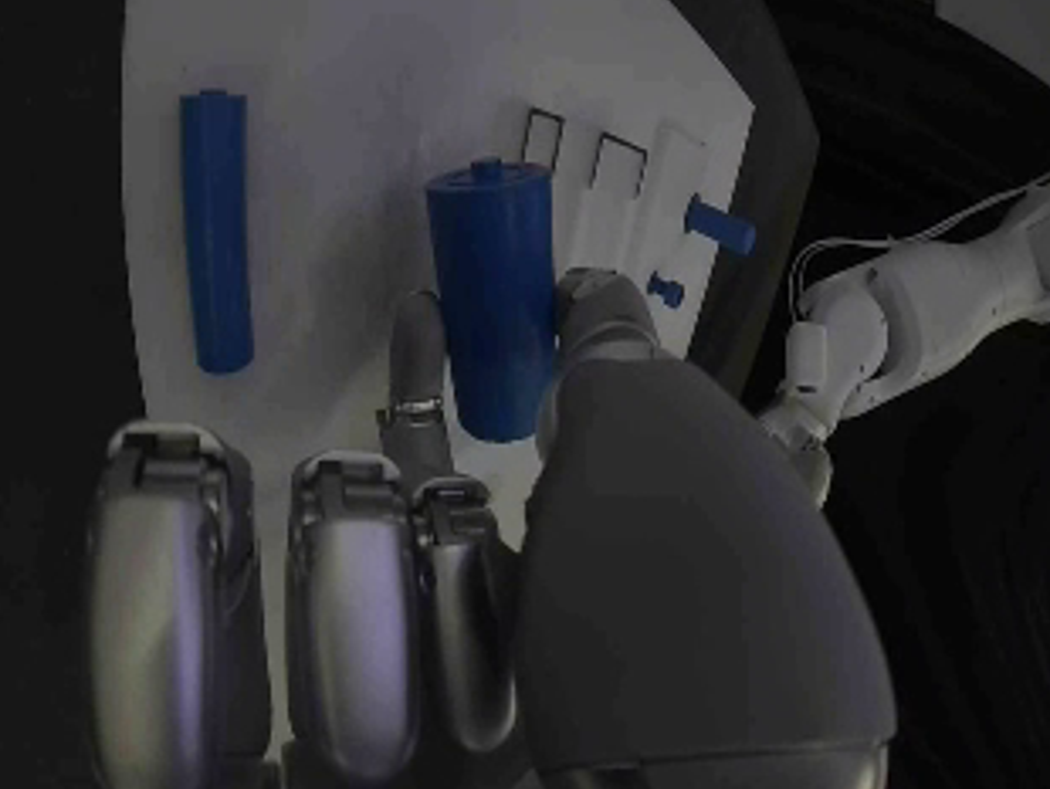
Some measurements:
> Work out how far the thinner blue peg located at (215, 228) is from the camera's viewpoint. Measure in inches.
Roughly 3.2 inches.
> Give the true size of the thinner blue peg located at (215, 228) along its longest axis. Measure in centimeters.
It comes to about 5.0 centimeters.
